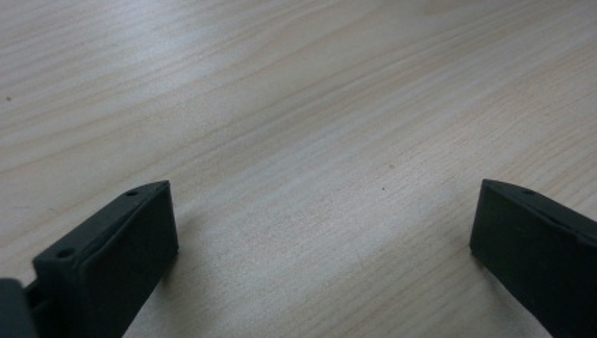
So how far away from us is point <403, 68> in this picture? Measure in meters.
0.164 m from the camera.
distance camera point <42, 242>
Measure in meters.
About 0.118 m from the camera.
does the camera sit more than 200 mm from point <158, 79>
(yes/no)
No.
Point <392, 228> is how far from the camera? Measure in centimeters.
Close to 12.3 cm.
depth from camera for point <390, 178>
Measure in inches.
I'd estimate 5.3 in.
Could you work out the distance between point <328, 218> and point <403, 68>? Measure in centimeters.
Close to 9.5 cm.
